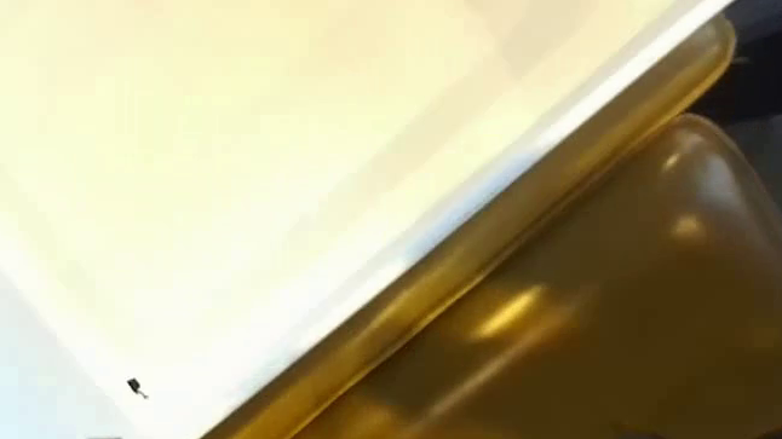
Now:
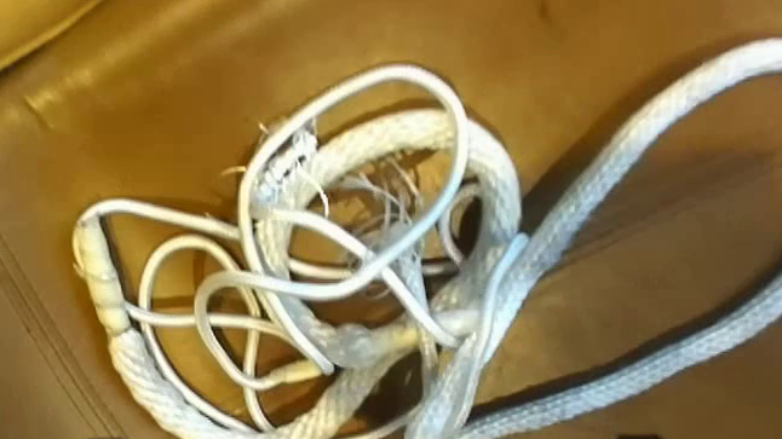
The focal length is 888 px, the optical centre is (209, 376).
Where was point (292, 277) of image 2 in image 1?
out of view
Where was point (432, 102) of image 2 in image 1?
out of view
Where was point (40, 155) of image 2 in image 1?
out of view
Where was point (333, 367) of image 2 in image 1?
out of view
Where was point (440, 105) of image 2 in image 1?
out of view
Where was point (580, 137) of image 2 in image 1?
out of view
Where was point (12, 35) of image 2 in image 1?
out of view
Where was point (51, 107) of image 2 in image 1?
out of view
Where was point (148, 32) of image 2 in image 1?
out of view
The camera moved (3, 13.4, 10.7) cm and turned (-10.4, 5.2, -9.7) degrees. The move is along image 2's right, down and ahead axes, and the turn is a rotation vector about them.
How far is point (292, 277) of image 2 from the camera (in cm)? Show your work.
Match in image 1: out of view, so can't triangulate
Estimated depth ≈ 44.1 cm
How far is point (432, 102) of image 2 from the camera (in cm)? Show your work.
Match in image 1: out of view, so can't triangulate
Estimated depth ≈ 40.6 cm
